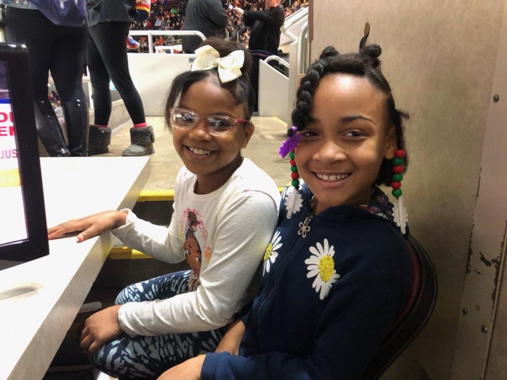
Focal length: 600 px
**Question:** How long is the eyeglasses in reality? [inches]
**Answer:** 4.8 in

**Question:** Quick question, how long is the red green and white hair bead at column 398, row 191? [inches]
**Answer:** 4.5 in

